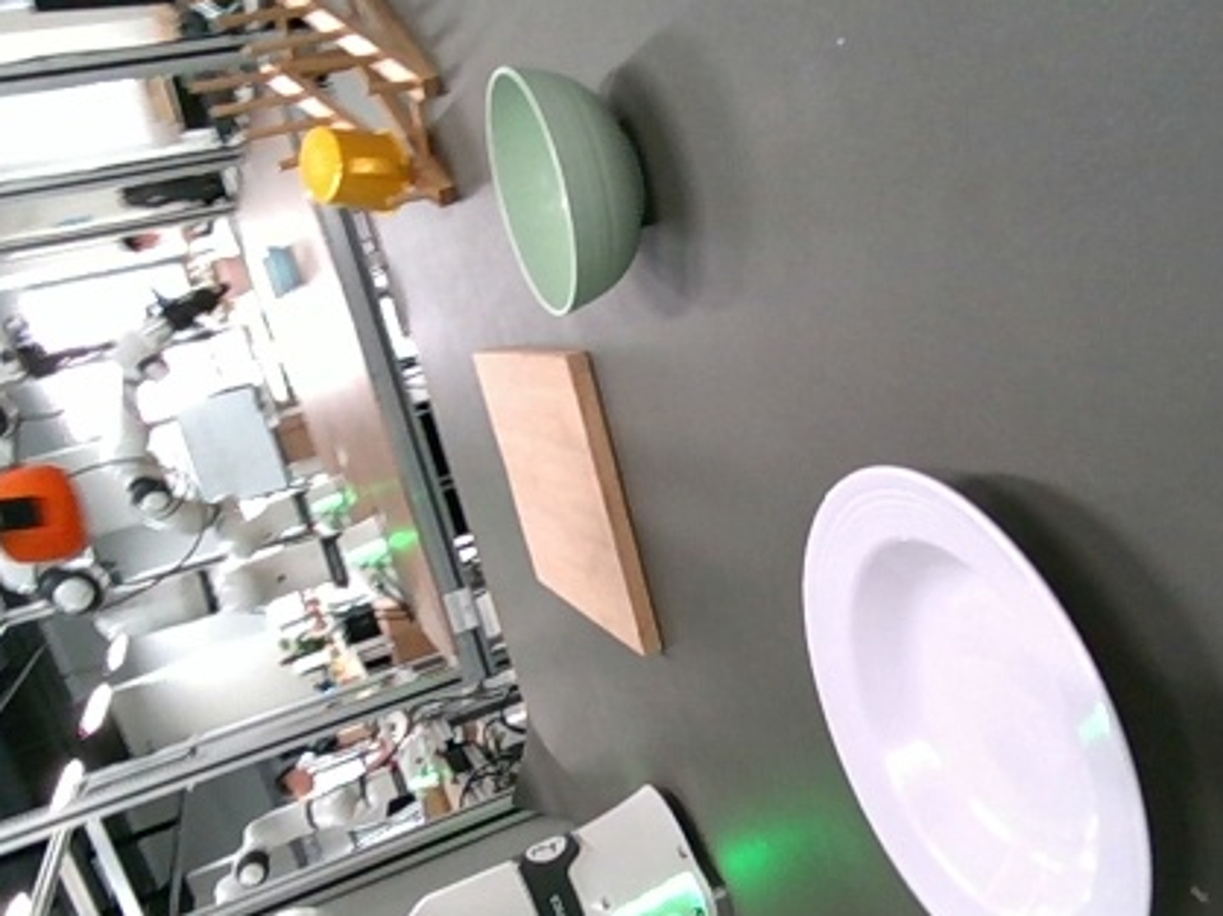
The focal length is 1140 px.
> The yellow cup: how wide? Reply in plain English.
The yellow cup is approximately 6.5 centimeters in width.
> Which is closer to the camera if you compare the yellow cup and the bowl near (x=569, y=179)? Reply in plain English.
When the yellow cup and the bowl near (x=569, y=179) are compared by distance to the camera, the closer is the bowl.
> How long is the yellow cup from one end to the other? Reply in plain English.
The maximum extent of the yellow cup is roughly 9.4 centimeters.
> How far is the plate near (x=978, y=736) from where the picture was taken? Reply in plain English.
Looking through the camera, the plate near (x=978, y=736) is about 47.3 centimeters away.
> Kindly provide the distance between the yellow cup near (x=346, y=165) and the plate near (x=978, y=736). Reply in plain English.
Measured point to point, the yellow cup near (x=346, y=165) and the plate near (x=978, y=736) are 81.0 centimeters apart.
